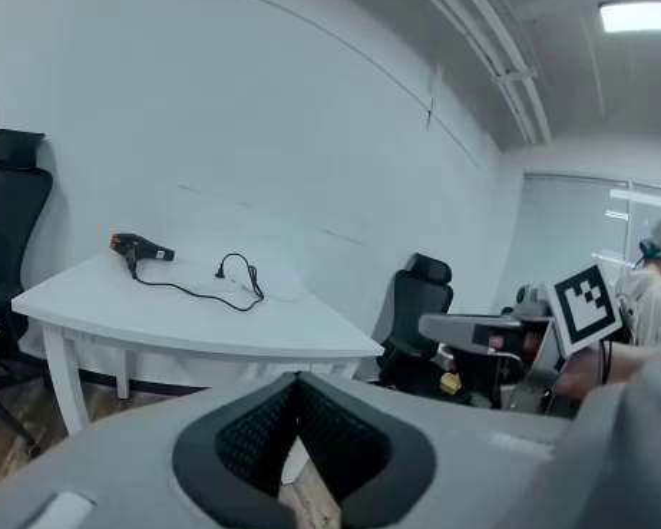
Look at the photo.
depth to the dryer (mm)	596
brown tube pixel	Not found
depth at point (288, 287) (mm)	980
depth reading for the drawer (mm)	No drawer in view
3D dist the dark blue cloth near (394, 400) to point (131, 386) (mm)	No dark blue cloth visible
